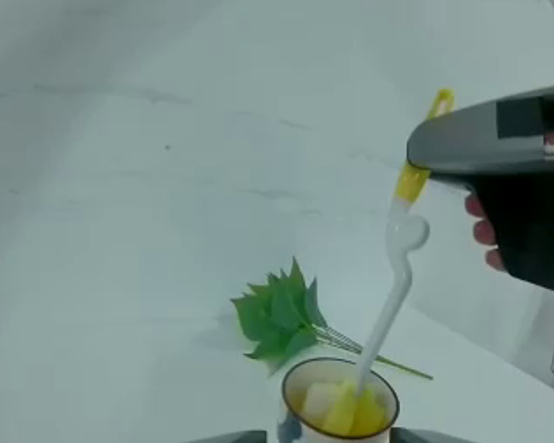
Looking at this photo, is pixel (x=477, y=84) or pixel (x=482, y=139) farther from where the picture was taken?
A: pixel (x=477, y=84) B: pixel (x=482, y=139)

A

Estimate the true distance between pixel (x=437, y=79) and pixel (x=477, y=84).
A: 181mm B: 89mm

A

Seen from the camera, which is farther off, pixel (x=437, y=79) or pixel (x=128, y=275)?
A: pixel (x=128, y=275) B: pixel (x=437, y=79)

B

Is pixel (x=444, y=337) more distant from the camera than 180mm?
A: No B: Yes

B

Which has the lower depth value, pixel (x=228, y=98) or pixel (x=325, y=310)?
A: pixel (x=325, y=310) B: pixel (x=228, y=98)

B

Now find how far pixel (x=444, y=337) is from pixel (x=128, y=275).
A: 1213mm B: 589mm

B

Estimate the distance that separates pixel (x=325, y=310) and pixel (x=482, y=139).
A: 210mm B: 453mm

B

